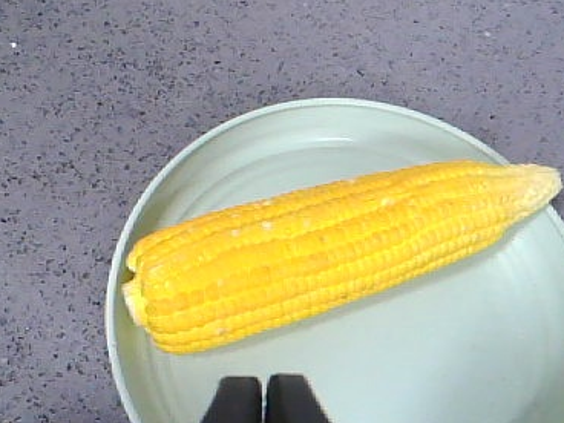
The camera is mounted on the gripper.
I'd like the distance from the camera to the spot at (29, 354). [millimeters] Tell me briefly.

The spot at (29, 354) sits about 295 mm away.

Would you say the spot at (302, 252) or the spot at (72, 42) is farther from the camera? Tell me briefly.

The spot at (72, 42) is deeper.

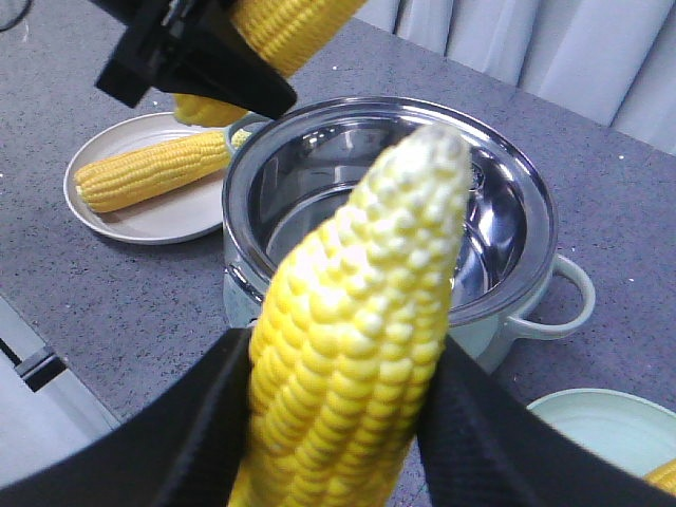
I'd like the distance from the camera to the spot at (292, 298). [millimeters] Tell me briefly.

The spot at (292, 298) sits about 99 mm away.

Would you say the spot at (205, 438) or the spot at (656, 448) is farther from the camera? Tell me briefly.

The spot at (656, 448) is deeper.

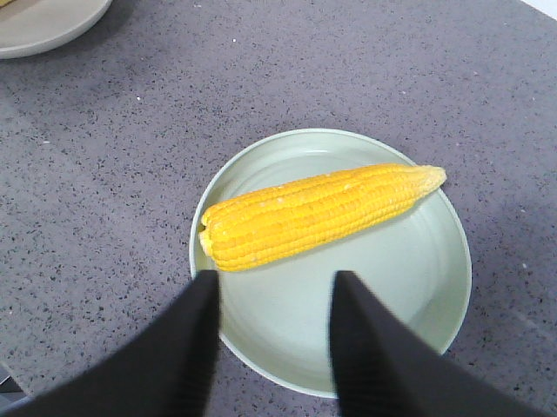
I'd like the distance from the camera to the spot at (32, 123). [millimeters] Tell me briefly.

The spot at (32, 123) sits about 348 mm away.

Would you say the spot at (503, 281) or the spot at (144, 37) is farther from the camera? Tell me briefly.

The spot at (144, 37) is deeper.

